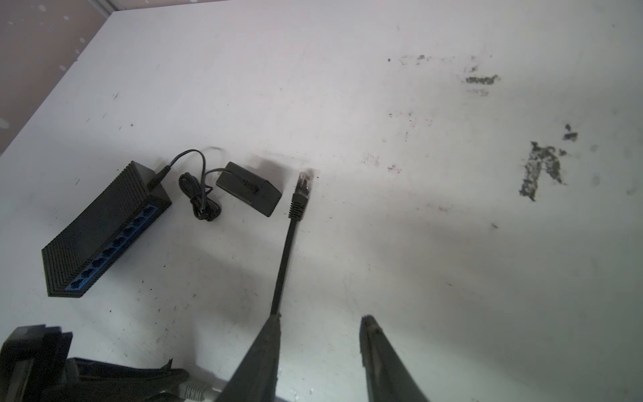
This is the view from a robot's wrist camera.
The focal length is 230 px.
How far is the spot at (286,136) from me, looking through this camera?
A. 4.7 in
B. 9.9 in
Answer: B.
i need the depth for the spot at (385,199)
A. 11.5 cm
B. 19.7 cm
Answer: B.
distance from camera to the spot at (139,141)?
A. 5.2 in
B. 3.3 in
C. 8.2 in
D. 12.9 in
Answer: D.
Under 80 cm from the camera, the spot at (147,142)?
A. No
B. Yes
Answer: B.
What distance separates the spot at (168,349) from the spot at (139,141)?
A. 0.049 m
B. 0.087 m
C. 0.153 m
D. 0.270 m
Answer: D.
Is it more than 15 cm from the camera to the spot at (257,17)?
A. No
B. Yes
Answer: B.
